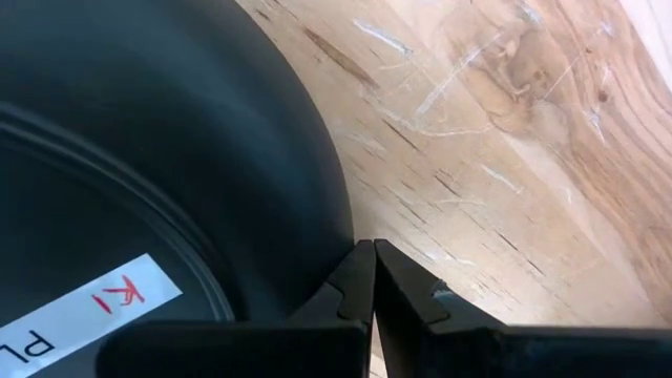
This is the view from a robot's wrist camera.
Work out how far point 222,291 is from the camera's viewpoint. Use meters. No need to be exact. 0.12 meters
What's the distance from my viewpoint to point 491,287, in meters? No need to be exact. 0.13 meters
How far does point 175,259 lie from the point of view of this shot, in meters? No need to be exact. 0.11 meters
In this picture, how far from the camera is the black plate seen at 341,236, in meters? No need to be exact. 0.11 meters
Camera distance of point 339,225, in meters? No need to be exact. 0.11 meters
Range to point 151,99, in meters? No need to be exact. 0.10 meters
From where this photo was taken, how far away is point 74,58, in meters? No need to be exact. 0.09 meters
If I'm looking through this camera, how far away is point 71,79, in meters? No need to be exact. 0.09 meters
